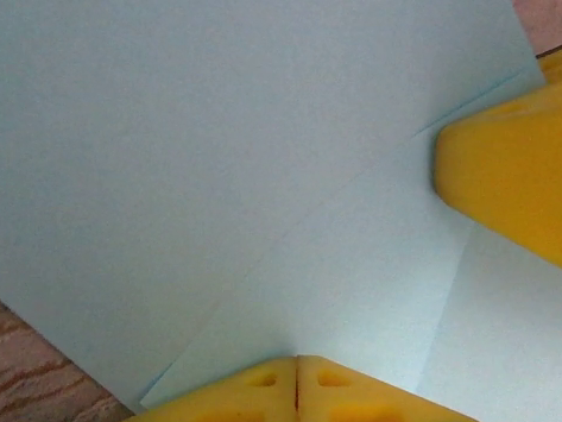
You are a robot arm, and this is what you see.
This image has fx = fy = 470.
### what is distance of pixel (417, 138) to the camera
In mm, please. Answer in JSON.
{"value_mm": 99}

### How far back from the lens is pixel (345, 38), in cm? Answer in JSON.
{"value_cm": 8.3}

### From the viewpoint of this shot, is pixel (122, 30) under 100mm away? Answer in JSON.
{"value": true}

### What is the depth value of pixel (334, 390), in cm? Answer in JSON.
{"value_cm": 7.5}

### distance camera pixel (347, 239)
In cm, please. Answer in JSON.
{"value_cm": 9.3}

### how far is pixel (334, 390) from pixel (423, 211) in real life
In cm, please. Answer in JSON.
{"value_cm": 4.7}

